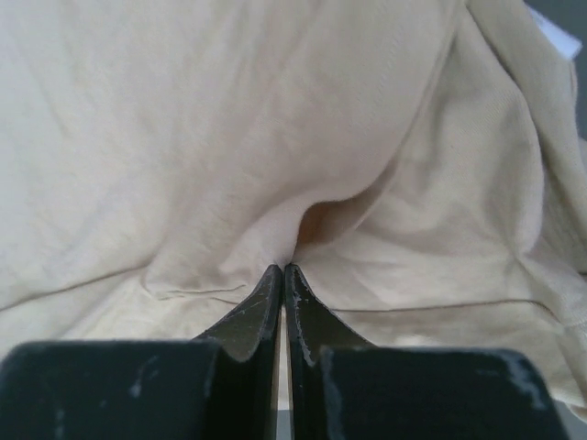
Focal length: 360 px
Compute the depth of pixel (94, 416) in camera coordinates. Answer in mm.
30

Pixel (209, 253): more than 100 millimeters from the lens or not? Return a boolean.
True

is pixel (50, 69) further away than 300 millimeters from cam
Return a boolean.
False

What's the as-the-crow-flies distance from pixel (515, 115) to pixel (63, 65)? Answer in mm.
209

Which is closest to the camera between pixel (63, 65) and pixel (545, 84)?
pixel (545, 84)

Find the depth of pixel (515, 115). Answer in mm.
115

